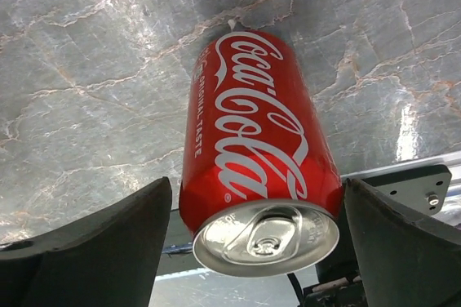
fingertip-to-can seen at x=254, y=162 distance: 4.7 cm
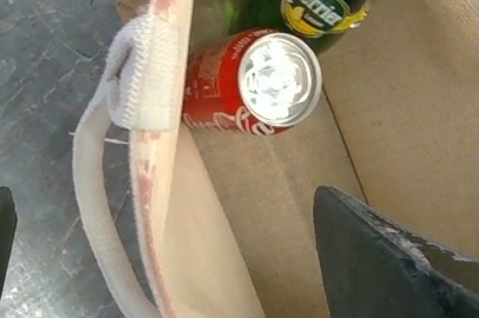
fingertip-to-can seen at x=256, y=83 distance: 17.3 cm
